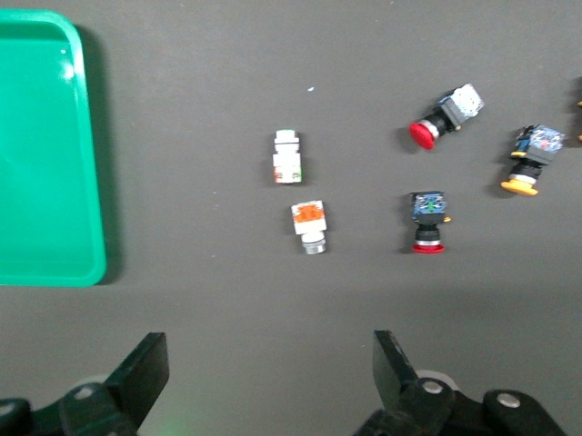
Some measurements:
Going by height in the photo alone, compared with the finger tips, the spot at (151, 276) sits higher.
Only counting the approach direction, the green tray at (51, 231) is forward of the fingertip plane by 31.1 centimeters.
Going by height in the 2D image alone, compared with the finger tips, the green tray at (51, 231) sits higher.
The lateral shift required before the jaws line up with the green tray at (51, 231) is 31.8 centimeters to the left.
